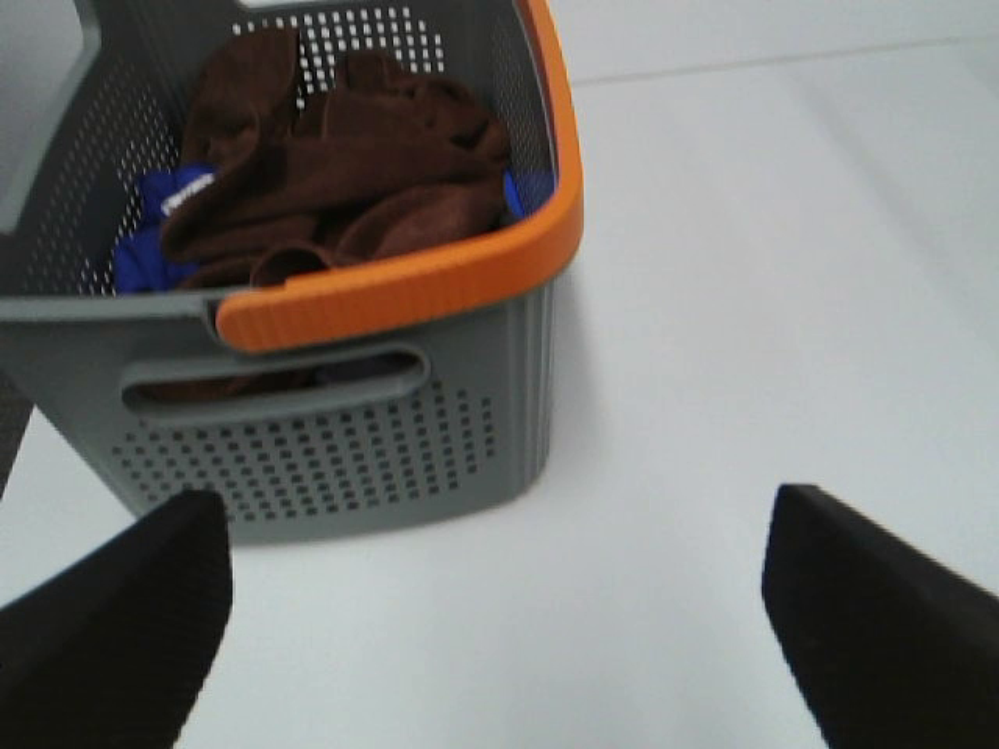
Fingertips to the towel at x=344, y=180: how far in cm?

35.1 cm

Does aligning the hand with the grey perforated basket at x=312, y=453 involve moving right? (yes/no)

no

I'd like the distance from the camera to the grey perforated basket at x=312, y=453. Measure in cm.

35.4 cm

